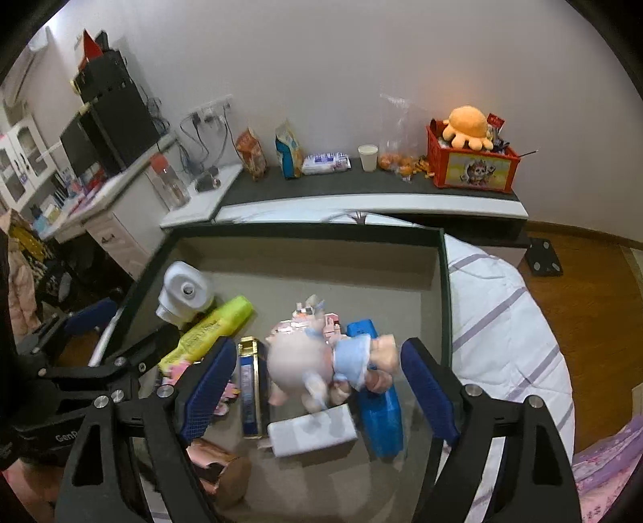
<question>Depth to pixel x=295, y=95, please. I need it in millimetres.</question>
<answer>Roughly 777 millimetres.</answer>
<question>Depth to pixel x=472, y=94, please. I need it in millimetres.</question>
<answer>Roughly 609 millimetres.</answer>
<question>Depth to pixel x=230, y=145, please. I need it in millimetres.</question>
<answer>Roughly 985 millimetres.</answer>
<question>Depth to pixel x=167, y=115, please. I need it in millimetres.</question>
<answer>Roughly 855 millimetres.</answer>
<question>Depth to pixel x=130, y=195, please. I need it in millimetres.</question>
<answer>Roughly 749 millimetres.</answer>
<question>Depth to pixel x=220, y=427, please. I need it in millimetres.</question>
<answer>Roughly 164 millimetres.</answer>
